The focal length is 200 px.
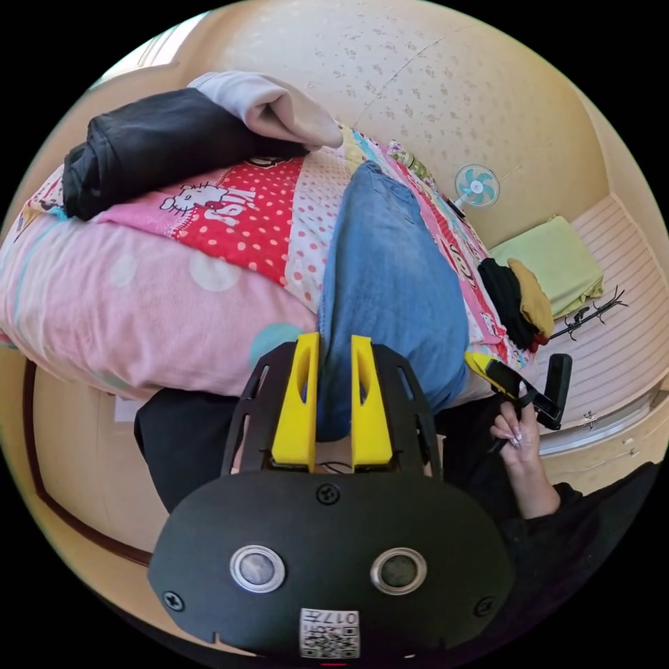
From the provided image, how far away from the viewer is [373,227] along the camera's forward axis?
0.327m

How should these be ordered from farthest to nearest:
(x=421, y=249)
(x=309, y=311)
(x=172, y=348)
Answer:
1. (x=421, y=249)
2. (x=309, y=311)
3. (x=172, y=348)

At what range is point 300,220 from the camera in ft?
0.827

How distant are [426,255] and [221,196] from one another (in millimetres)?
403

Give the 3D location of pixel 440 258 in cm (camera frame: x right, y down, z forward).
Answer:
(24.7, -20.1, 42.0)

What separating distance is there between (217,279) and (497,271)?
3.580 feet

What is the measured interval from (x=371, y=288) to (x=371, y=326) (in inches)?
2.20

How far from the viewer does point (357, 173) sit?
436 mm

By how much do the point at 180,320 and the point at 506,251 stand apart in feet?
9.113

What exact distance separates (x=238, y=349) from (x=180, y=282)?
0.288 feet

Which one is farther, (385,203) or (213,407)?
(385,203)

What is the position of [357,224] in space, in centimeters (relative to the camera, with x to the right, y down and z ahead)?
(3.0, -20.1, 30.5)

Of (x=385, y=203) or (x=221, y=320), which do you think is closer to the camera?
(x=221, y=320)

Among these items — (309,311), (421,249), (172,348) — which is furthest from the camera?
(421,249)

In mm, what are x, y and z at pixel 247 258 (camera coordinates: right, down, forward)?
(-96, -85, 181)

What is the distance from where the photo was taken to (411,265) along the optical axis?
337 mm

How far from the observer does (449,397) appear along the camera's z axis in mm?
297

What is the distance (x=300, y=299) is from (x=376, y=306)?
0.102m

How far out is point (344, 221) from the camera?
0.293m

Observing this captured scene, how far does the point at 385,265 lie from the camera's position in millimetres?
297

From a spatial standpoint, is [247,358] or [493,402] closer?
[247,358]

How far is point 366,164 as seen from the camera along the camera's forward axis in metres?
0.488

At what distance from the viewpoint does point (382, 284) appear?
0.273m
